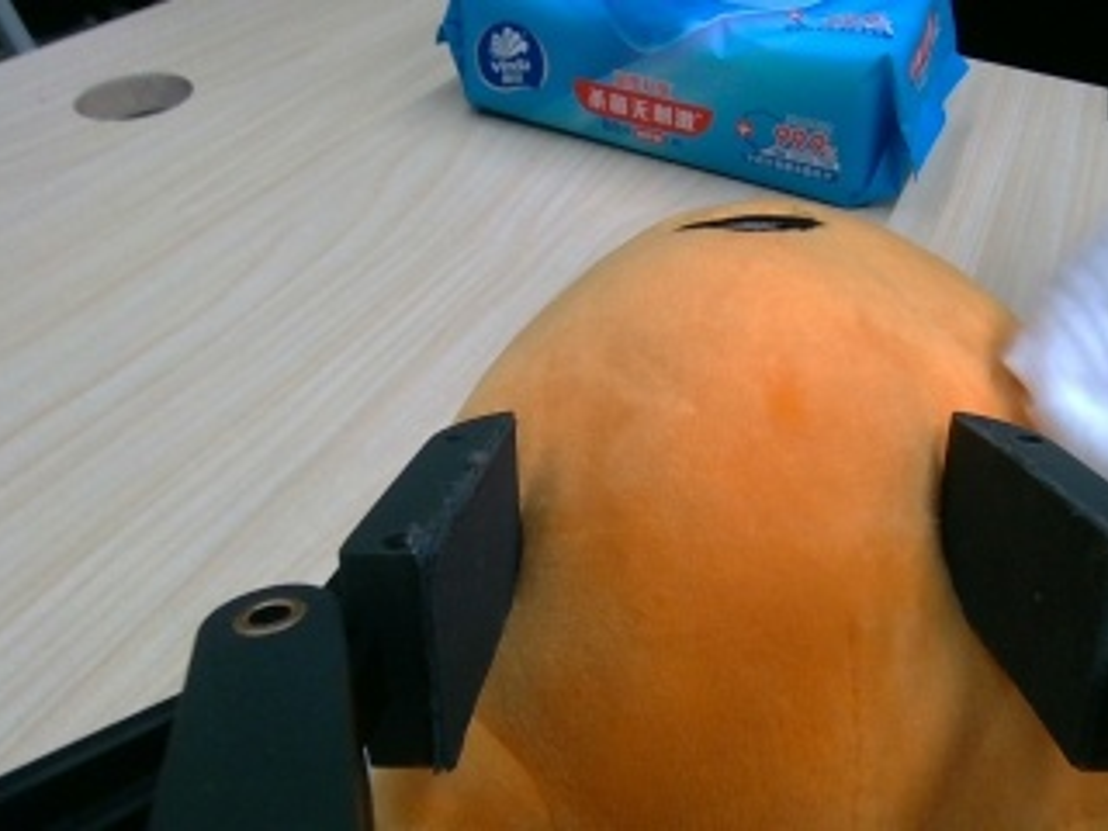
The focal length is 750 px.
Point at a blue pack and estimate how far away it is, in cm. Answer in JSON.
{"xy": [780, 95], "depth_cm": 28.1}
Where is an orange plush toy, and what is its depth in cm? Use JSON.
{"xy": [749, 683], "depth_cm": 8.8}
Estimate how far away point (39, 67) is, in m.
0.370
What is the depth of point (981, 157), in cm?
33.9
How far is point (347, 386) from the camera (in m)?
0.231
